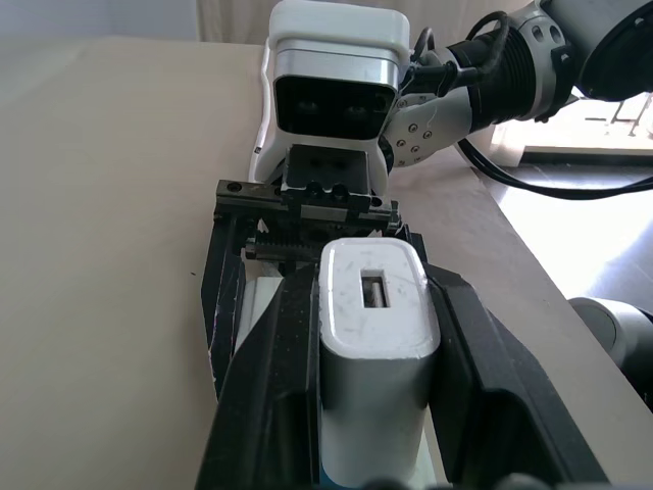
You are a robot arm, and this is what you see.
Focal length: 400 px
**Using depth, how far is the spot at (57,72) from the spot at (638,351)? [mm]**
611mm

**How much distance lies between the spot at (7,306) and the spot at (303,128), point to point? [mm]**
155mm

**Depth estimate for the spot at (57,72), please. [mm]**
432mm

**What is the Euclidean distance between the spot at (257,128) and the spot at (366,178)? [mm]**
219mm

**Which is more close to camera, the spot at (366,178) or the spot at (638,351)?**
The spot at (366,178)

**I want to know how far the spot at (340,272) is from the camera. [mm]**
86mm

